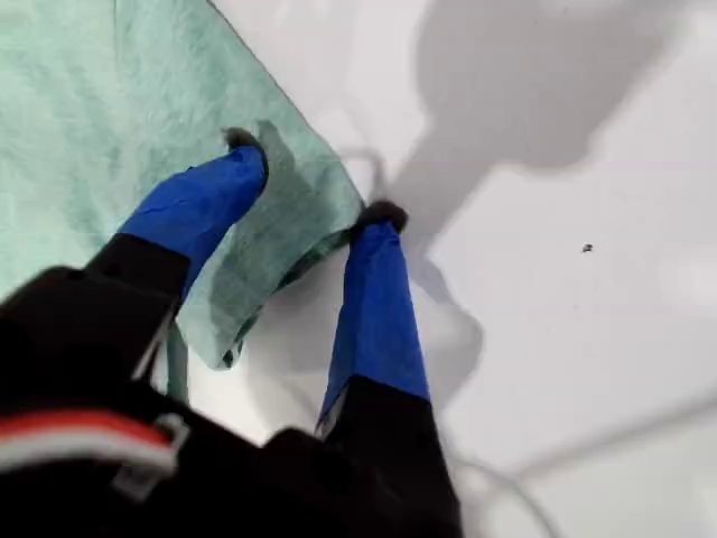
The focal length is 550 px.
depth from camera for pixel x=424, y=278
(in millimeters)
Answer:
Pixel x=424, y=278 sits about 165 millimeters away.
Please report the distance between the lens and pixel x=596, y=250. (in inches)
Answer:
The depth is 5.2 inches.
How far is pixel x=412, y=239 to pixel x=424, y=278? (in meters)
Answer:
About 0.013 meters apart.
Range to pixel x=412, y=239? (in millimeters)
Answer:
Depth: 160 millimeters.
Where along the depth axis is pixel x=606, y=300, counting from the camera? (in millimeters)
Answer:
Looks like 137 millimeters.
